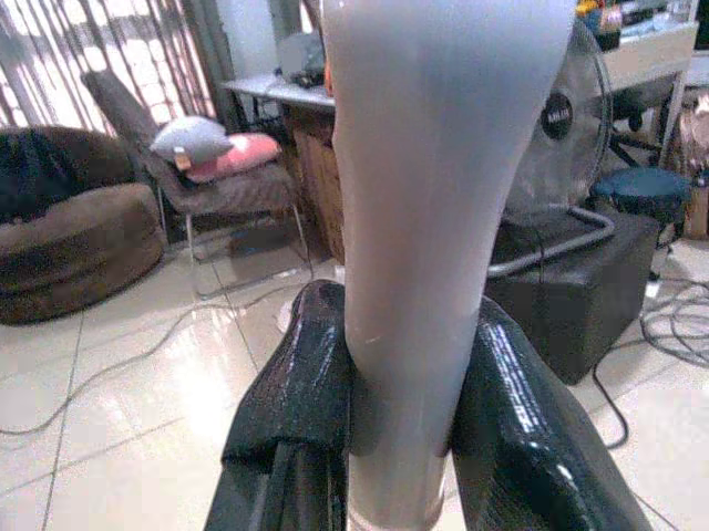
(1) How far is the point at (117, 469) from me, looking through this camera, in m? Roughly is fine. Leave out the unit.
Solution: 1.00
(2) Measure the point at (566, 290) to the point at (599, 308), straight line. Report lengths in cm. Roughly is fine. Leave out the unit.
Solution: 11
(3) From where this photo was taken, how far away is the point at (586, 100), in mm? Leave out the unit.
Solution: 899
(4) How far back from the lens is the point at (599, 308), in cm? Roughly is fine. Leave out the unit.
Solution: 93
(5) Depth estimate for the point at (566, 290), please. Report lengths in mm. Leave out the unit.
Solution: 891
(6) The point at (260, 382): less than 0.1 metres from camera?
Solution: yes
